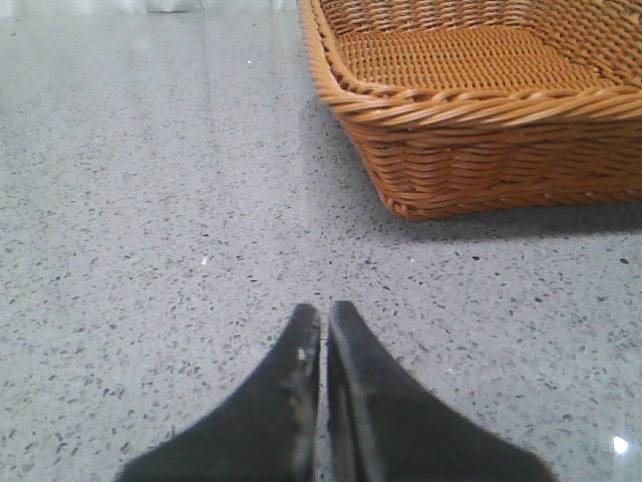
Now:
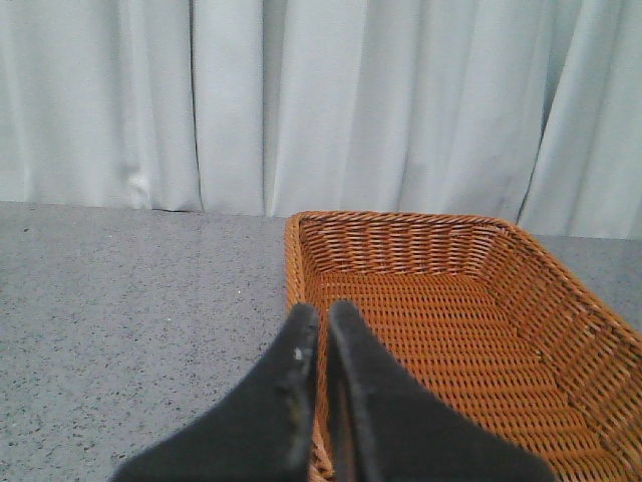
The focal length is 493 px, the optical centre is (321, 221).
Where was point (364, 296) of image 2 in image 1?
[390, 49]
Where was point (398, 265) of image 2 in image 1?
[427, 21]
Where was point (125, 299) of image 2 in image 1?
[126, 74]
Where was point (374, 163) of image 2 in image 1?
out of view
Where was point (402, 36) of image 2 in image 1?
out of view
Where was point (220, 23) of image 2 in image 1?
out of view
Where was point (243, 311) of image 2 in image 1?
[255, 75]
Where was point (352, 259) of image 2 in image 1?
[374, 19]
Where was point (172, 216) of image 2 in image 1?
[169, 18]
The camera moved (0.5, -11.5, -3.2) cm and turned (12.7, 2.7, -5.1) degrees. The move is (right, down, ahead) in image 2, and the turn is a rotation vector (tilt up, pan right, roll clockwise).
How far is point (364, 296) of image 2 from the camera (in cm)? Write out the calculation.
In image 1: (390, 49)
Lens distortion: small
Corrected for the turn = (390, 49) rotated by (-12.7, -2.7, 5.1) degrees = (373, 170)
Parallax in y = 170 - 296 = -126 px
Pixels from centre = 170 - 221 = -51 px
Depth = (focal length * move down - pixels from centre * move ahead) / parallax = (493 * (-11.5) - (-51) * (-3.2)) / (-126) = (-5669.5 - 163.2) / (-126) = -5832.7 / (-126) = 46.3 cm
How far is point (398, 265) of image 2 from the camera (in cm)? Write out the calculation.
In image 1: (427, 21)
Lens distortion: small
Corrected for the turn = (427, 21) rotated by (-12.7, -2.7, 5.1) degrees = (409, 149)
Parallax in y = 149 - 265 = -116 px
Pixels from centre = 149 - 221 = -72 px
Depth = (focal length * move down - pixels from centre * move ahead) / parallax = (493 * (-11.5) - (-72) * (-3.2)) / (-116) = (-5669.5 - 230.4) / (-116) = -5899.9 / (-116) = 50.9 cm
